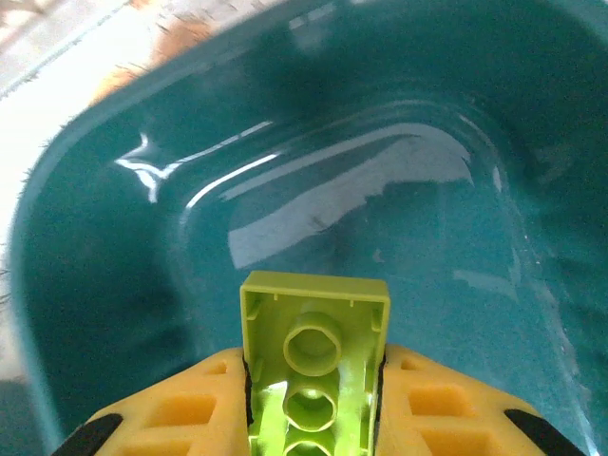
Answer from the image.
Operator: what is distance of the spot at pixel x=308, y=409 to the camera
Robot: About 8.4 cm from the camera.
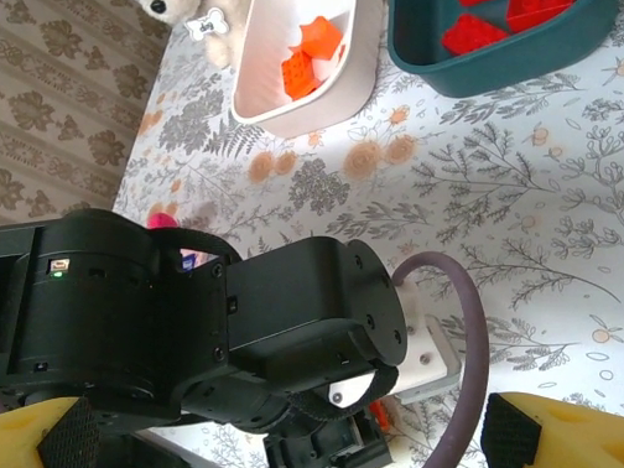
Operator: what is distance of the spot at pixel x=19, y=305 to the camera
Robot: About 16.4 cm from the camera.
